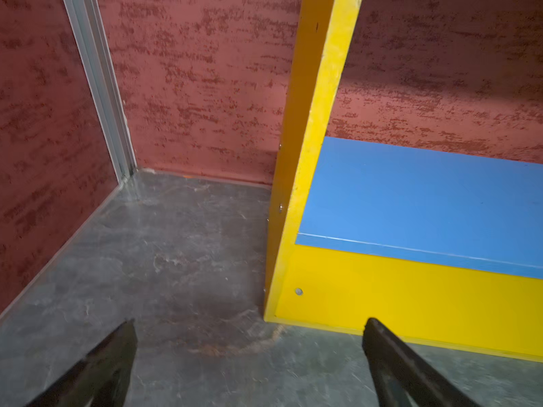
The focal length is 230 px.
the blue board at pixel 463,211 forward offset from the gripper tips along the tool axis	14 cm.
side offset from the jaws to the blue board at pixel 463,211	22 cm right.
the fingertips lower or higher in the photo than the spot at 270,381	Higher.
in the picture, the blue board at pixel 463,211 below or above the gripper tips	Above.
